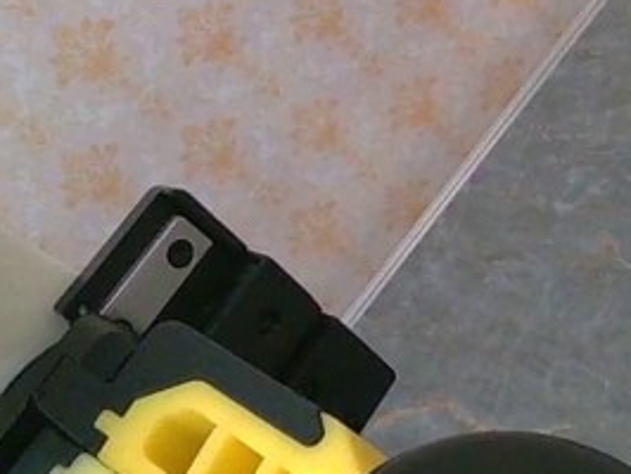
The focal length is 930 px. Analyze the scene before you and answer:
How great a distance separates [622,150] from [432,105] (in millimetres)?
221

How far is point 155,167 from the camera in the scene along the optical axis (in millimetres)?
751

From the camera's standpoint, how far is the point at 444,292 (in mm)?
707

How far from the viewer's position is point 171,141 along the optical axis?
29.48 inches

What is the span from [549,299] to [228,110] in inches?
11.91

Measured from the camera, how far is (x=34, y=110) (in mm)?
700

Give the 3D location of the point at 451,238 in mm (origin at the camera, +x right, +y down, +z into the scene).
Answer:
(110, 1, 737)

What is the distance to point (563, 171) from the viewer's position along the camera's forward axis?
682 mm

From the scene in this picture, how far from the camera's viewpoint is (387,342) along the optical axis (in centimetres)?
72.7

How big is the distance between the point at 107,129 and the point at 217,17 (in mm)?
120

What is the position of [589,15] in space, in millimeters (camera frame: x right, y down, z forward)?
(234, -189, 771)

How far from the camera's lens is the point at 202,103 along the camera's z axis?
2.456ft

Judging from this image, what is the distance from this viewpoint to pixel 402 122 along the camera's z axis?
0.823m

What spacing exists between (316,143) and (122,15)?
0.194m

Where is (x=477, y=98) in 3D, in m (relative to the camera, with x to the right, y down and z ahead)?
(0.150, -0.128, 0.845)

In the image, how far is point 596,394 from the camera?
0.555 metres
